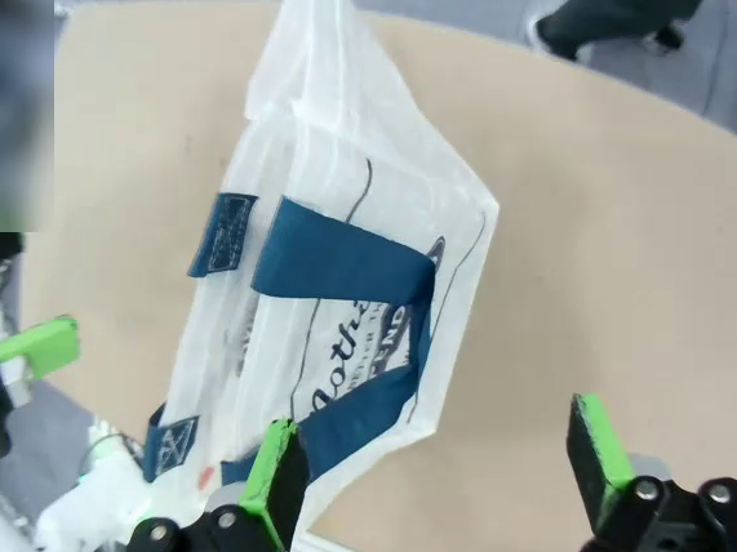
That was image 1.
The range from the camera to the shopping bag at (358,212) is 8.9in.
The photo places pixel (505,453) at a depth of 18.4in.
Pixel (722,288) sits 15.4in from the camera.
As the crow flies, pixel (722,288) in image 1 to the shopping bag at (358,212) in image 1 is 16.1in.
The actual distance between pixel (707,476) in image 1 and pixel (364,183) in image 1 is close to 20.7in.
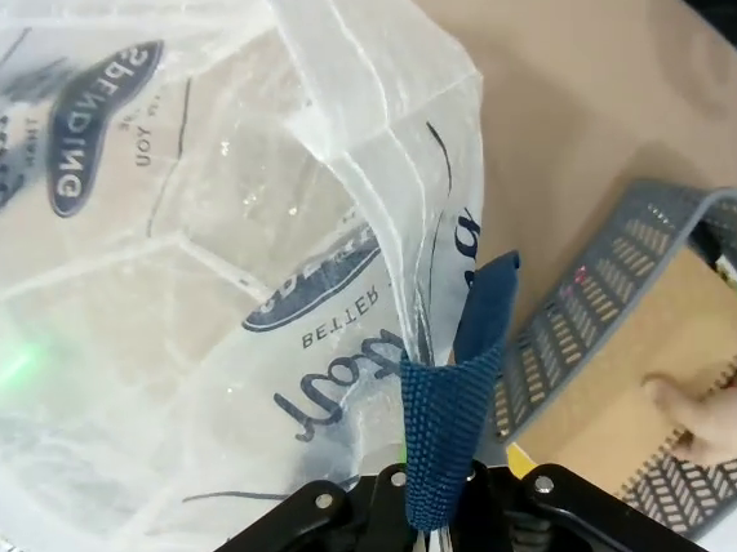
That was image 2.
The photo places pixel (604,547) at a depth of 2.9in.
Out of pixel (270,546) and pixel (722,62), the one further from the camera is pixel (722,62).
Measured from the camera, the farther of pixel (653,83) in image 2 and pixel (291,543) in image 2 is pixel (653,83) in image 2.
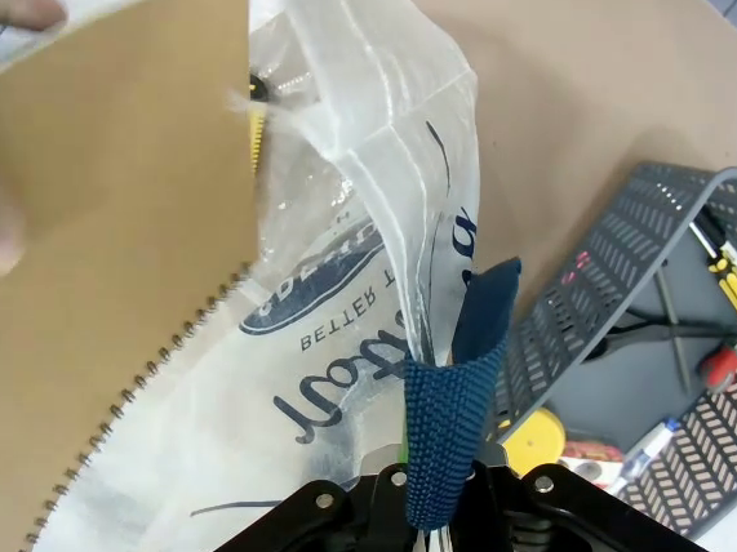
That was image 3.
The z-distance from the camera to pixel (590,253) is 12.3in.
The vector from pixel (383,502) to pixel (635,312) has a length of 13.5in.
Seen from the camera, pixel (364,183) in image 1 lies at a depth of 8.7in.
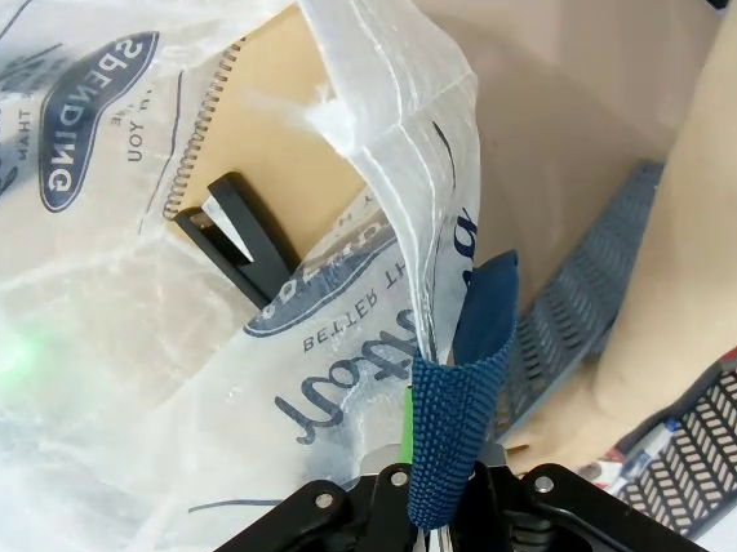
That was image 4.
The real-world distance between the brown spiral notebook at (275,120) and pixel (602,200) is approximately 10.3in.
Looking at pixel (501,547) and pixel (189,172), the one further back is pixel (189,172).
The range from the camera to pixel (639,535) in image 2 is 2.9in.
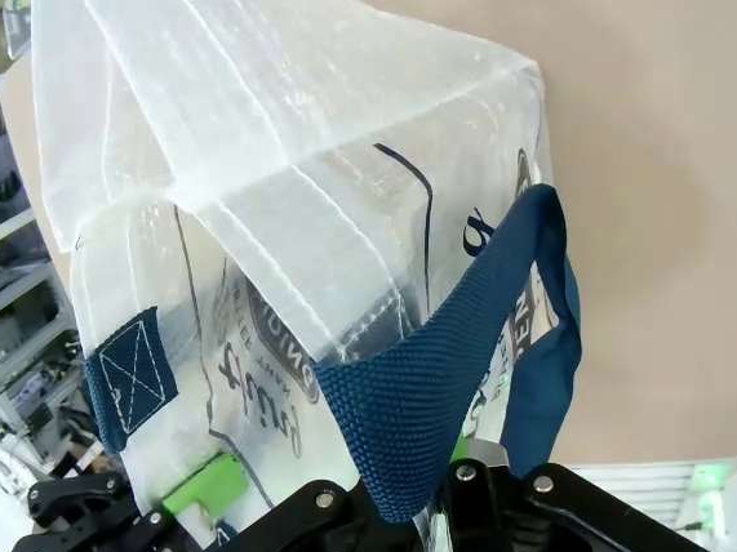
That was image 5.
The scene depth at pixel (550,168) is 12.8in.
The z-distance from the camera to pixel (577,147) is 12.5in.
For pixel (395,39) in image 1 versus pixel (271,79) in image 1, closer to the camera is pixel (271,79) in image 1.
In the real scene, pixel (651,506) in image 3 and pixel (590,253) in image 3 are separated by 10.4in, point to point.
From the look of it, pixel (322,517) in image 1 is 20.9in from the camera.
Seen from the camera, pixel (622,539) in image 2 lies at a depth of 2.9in.
